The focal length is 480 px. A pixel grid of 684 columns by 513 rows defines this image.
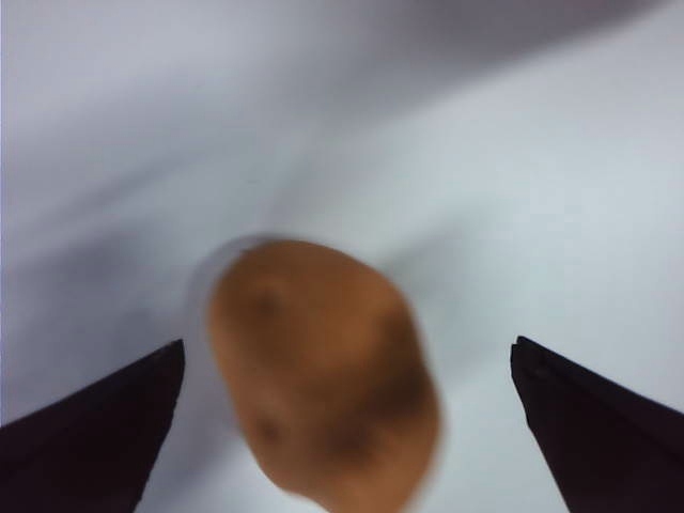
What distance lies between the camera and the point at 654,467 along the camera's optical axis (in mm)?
65

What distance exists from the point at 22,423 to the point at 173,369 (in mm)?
31

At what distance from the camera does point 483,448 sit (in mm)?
204

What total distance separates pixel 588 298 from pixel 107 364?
0.656ft

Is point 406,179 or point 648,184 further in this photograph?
point 648,184

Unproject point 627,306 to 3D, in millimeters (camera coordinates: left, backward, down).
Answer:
(-128, -224, 22)

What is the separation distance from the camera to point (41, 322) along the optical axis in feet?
0.558

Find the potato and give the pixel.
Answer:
[323,374]

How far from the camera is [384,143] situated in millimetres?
203

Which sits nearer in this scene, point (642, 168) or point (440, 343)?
point (440, 343)

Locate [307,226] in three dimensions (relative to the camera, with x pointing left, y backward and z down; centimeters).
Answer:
(1.7, -19.3, -1.3)

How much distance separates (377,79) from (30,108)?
0.132 meters

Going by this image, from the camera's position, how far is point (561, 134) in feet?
0.722

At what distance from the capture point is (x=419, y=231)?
203mm

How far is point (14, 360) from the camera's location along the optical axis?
16.7cm

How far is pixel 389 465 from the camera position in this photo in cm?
15.7

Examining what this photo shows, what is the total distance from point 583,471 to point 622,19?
22.6cm
